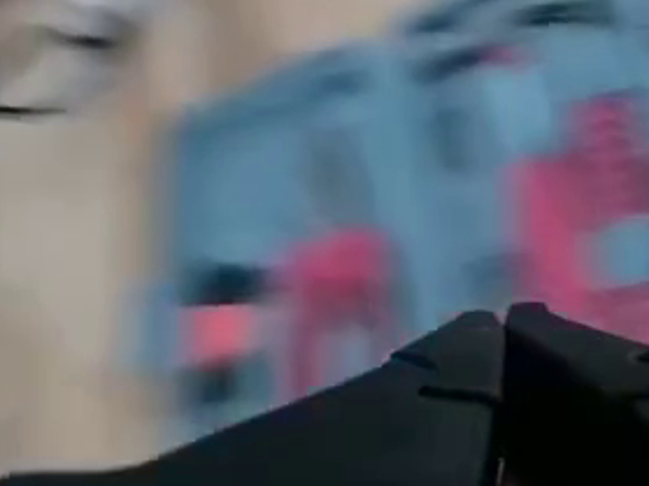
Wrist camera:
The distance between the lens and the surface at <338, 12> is 0.372 metres.
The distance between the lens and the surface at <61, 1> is 0.506 metres.
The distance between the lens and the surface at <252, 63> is 0.394 metres.
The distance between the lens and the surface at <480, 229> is 0.279 metres.
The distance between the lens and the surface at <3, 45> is 0.528 metres.
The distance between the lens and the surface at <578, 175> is 0.262 metres.
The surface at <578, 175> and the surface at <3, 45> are 0.418 metres apart.
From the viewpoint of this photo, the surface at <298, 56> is 0.378 metres away.
